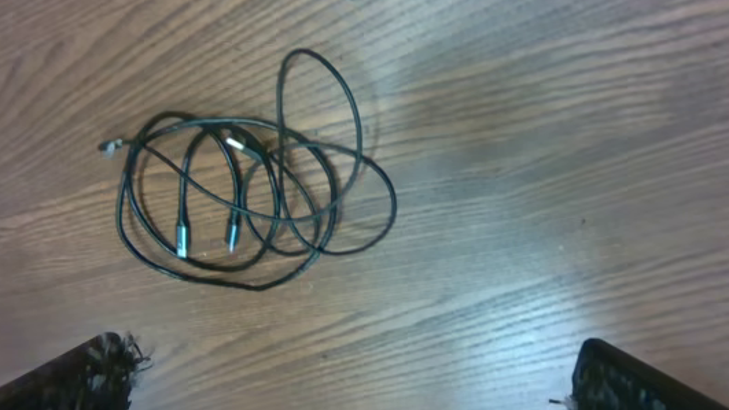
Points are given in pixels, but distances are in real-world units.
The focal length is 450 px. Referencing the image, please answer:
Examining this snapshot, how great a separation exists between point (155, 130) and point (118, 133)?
1.52 inches

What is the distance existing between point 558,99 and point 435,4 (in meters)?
0.101

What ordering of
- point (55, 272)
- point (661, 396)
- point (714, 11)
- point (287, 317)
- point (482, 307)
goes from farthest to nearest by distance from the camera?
point (55, 272)
point (287, 317)
point (482, 307)
point (714, 11)
point (661, 396)

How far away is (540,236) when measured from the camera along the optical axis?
12.68 inches

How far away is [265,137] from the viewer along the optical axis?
342 millimetres

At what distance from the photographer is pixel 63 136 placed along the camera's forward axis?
0.379 metres

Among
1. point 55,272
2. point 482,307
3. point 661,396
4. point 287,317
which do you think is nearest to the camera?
point 661,396

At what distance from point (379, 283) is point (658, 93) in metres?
0.233

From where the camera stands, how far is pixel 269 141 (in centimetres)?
34.2

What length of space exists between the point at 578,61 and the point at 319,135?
0.597 ft

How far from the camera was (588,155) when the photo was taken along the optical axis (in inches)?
11.73

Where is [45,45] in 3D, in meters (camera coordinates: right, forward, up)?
(-0.261, 0.356, 0.130)

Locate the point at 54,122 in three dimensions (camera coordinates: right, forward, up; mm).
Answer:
(-268, 377, 71)

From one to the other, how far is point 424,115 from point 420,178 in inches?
1.81

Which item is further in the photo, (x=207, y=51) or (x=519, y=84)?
(x=207, y=51)

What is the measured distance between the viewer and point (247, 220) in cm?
36.5

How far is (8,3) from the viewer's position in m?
0.352

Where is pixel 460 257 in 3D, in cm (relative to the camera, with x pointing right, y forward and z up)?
(7.3, 34.0, -3.9)

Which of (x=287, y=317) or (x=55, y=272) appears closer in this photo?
(x=287, y=317)

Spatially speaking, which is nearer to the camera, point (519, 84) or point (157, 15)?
point (519, 84)

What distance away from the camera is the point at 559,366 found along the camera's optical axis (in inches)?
13.82

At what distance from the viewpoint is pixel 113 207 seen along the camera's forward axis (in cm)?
39.2

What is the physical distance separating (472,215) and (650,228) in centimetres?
11.8
